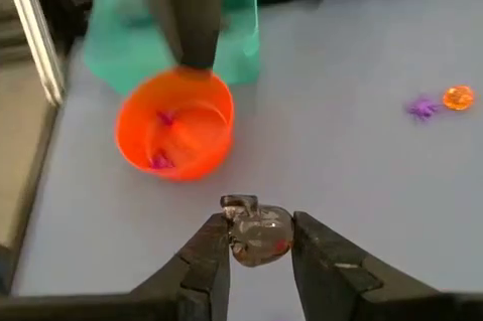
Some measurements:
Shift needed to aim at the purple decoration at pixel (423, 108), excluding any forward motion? 17.4 cm right, then 1.0 cm up.
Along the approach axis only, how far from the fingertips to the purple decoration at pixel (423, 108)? 21.4 cm.
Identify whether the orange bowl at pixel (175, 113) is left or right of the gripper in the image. Left.
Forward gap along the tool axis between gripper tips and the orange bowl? 26.8 cm.
